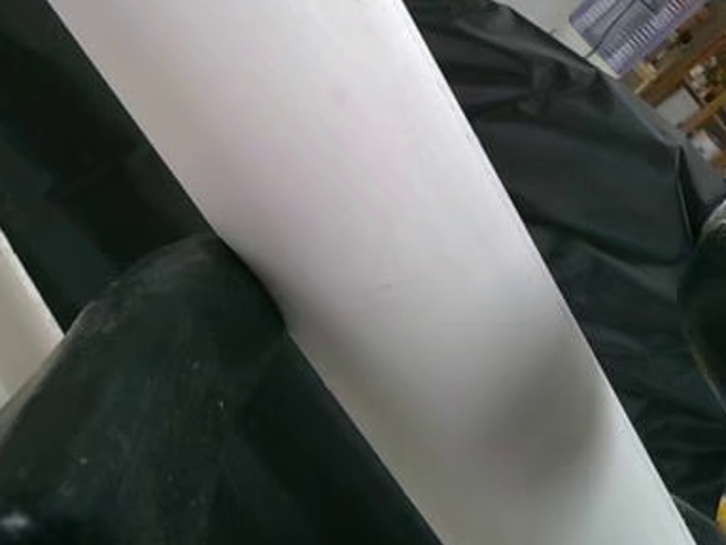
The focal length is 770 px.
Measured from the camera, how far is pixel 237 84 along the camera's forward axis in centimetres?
7.4

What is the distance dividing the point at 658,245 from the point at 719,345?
0.599 metres

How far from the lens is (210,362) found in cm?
7.5

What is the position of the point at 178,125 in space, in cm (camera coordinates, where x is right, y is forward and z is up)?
(-1.9, 7.9, 1.5)

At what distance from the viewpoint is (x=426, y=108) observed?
0.078 m

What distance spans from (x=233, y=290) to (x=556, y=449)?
0.139ft

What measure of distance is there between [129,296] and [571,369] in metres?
0.050

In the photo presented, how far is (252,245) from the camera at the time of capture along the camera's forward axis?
85mm

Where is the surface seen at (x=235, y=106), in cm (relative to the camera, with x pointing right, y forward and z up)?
(-1.2, 7.5, 1.6)

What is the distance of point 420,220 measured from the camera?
0.079 meters

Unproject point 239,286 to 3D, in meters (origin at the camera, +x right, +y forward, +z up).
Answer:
(-0.013, 0.084, -0.001)

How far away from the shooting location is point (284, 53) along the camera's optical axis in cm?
7.2

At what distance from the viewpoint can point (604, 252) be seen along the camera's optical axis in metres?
0.596

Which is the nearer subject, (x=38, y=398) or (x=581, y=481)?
(x=38, y=398)

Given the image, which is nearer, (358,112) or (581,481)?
(358,112)

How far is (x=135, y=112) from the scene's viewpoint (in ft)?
0.264

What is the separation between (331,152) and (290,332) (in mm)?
25

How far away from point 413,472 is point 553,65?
0.611 metres

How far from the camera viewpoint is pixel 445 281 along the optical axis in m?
0.081

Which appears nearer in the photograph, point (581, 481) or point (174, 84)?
point (174, 84)
